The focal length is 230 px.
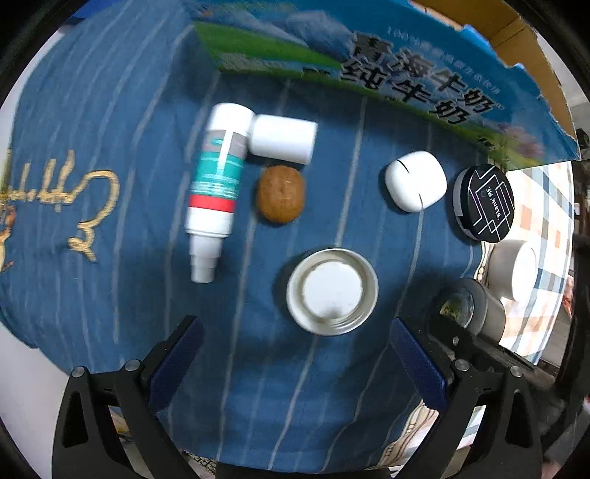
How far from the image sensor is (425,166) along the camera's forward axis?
153 millimetres

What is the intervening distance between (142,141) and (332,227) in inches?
7.22

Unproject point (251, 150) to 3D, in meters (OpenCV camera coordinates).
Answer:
(-0.032, -0.070, 0.149)

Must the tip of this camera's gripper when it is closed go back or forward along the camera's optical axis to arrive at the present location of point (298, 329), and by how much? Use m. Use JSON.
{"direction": "forward", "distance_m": 0.045}

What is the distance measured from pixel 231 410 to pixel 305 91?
0.305 meters

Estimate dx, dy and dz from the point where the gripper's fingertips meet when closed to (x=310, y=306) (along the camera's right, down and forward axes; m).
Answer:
(0.011, 0.009, 0.039)

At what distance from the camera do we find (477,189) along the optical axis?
0.512 ft

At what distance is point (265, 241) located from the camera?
0.547ft

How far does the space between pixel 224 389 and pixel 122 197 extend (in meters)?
0.201

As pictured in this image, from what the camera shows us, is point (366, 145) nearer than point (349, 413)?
Yes

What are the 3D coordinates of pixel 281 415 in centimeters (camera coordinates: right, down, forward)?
(-1.5, 16.8, 18.5)

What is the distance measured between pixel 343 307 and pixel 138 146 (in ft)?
0.742

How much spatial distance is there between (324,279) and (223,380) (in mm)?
134

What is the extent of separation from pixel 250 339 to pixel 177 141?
0.577 ft

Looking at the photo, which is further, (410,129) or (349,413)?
(349,413)

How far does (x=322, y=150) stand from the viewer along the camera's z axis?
16.1 centimetres

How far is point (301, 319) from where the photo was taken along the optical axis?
0.166 meters

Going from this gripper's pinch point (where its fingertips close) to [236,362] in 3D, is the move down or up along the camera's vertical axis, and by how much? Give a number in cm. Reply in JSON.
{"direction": "down", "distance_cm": 6.4}

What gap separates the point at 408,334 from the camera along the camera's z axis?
0.090 metres

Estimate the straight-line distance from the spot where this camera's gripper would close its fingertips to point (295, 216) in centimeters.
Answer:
6.4

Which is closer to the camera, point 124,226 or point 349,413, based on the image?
point 124,226

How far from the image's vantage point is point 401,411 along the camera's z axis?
19.1cm

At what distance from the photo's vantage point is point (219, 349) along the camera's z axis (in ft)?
0.573

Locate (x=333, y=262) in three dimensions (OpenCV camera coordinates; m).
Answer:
(0.028, 0.009, 0.167)

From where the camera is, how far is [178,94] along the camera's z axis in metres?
0.148
